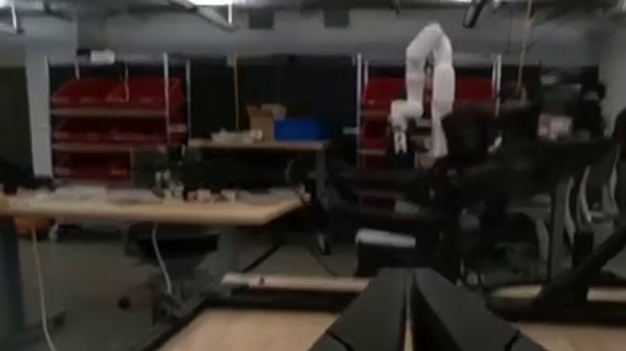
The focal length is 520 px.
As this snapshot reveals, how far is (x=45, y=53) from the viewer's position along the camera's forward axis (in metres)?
6.253

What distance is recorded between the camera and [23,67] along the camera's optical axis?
6.213 metres

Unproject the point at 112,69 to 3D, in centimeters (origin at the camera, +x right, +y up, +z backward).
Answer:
(-223.7, 118.7, -617.0)

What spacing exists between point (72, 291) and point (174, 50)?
2.979 m

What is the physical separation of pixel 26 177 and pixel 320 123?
2.730 meters

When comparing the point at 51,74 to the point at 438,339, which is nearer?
the point at 438,339

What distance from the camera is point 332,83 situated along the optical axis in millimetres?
5618

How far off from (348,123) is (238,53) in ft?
4.862

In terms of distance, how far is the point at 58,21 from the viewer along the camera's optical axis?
625.4 centimetres

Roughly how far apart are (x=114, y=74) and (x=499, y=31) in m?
4.250

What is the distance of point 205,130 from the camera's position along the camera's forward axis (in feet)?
19.573

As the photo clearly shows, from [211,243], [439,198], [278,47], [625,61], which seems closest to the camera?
[439,198]

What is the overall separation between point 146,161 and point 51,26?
3.699m

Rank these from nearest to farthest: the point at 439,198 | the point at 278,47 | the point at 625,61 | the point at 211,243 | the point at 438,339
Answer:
1. the point at 438,339
2. the point at 439,198
3. the point at 211,243
4. the point at 625,61
5. the point at 278,47

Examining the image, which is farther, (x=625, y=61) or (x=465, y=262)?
(x=625, y=61)

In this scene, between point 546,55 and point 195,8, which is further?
point 195,8

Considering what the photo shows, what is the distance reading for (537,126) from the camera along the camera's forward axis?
654mm

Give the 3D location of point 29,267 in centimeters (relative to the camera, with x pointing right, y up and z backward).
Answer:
(-227.3, -75.0, -437.3)

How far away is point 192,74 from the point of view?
6.020 metres

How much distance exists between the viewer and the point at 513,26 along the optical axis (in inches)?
204.29

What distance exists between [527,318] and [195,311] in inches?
20.13

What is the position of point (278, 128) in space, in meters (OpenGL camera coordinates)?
(-0.333, 0.474, -5.388)

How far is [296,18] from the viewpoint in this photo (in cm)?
576.2
